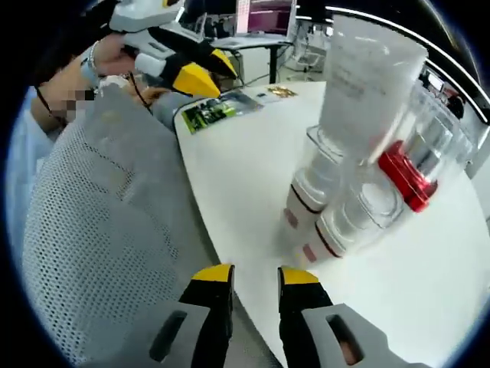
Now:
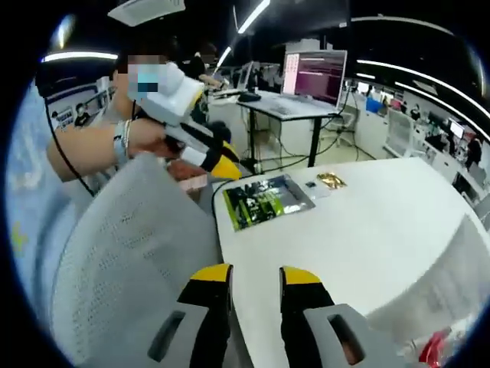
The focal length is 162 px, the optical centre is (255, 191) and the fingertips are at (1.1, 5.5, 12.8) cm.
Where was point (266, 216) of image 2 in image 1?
[219, 118]
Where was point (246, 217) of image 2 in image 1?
[201, 123]
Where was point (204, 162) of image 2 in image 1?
[163, 71]
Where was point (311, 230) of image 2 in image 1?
[260, 124]
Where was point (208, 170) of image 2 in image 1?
[170, 82]
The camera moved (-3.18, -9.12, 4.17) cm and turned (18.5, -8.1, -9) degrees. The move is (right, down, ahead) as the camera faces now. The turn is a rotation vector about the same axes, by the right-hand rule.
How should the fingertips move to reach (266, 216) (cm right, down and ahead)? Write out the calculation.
In image 1: (219, 118)
Lens distortion: too large to triangulate
Depth by eye ≈ 28.5 cm
Right of the camera = (x - centre x) × depth / focal length = (266 - 255) × 28.5 / 162 = 1.9 cm
Down from the camera = (y - centre y) × depth / focal length = (216 - 191) × 28.5 / 162 = 4.4 cm
From the fingertips = (right, down, depth) - fingertips = (1.9, 4.4, 28.5) - (1.1, 5.5, 12.8) = (0.8, -1.1, 15.7) cm
Between the fingers? no
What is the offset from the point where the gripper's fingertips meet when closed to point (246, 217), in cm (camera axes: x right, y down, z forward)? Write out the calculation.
In image 1: (201, 123)
Lens distortion: too large to triangulate
Depth by eye ≈ 28.4 cm
Right of the camera = (x - centre x) × depth / focal length = (246 - 255) × 28.4 / 162 = -1.6 cm
Down from the camera = (y - centre y) × depth / focal length = (217 - 191) × 28.4 / 162 = 4.6 cm
From the fingertips = (right, down, depth) - fingertips = (-1.6, 4.6, 28.4) - (1.1, 5.5, 12.8) = (-2.7, -0.9, 15.6) cm
Between the fingers? no
